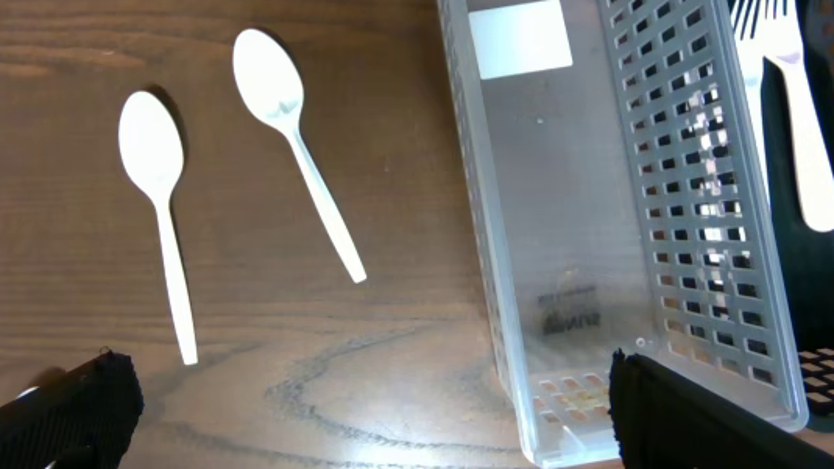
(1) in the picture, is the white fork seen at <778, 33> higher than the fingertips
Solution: Yes.
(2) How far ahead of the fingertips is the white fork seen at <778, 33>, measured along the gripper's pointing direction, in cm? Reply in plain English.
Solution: Along the gripper's pointing direction, the white fork seen at <778, 33> lies ahead of the fingertips by 25.8 cm.
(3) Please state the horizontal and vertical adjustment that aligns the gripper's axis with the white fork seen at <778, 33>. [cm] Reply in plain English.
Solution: The alignment correction needed for the white fork seen at <778, 33> in gripper coordinates is 25.6 cm to the right and 3.0 cm up.
